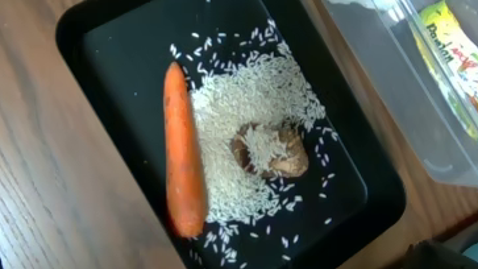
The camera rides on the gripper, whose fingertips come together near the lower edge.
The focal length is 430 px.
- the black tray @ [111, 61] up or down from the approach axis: down
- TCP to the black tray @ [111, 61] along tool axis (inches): 10.1
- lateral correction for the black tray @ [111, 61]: left
